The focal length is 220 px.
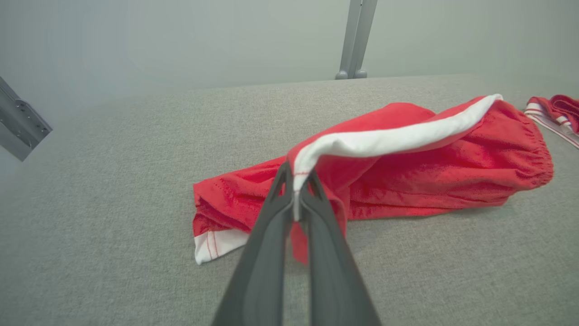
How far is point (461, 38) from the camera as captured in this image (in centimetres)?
66.7

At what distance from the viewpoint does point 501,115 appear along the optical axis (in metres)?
0.200

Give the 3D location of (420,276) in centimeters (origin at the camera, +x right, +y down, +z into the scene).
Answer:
(11.1, 10.1, 18.0)

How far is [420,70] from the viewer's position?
2.415ft

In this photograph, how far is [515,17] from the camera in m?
0.636

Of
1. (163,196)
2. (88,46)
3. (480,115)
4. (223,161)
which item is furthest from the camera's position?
(88,46)

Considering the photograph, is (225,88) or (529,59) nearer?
(225,88)

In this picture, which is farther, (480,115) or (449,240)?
(449,240)

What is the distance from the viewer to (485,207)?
219 mm

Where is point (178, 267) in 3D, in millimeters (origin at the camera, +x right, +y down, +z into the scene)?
(-93, 95, 185)

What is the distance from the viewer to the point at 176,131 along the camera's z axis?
0.993ft

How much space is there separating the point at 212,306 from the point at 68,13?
2.371 ft

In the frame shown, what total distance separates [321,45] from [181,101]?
0.449m

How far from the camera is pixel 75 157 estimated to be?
27.8cm

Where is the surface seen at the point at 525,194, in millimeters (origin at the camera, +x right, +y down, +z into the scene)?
(262, 42, 230)

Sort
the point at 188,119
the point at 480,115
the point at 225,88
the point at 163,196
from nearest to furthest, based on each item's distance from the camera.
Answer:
the point at 480,115
the point at 163,196
the point at 188,119
the point at 225,88

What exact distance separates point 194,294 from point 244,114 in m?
0.230

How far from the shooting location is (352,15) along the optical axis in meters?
0.589

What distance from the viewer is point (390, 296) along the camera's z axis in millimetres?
172

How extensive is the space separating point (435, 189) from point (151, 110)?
393 millimetres

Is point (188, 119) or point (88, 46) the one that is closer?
point (188, 119)

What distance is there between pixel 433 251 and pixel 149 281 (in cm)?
24.5

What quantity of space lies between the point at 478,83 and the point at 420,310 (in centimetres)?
44.0
